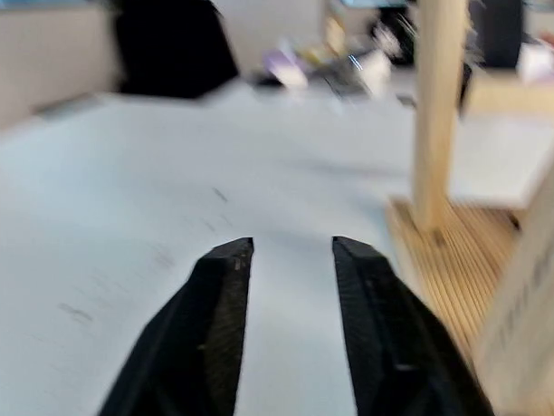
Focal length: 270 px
* **closest to lens, the spot at x=536, y=304 or the spot at x=464, y=319:** spot at x=536, y=304
* **the spot at x=455, y=222 distance from viewpoint (m):** 0.255
* **the spot at x=450, y=62/the spot at x=160, y=314 closer to camera:** spot at x=160, y=314
* **the spot at x=25, y=372 depth value (m):** 0.167
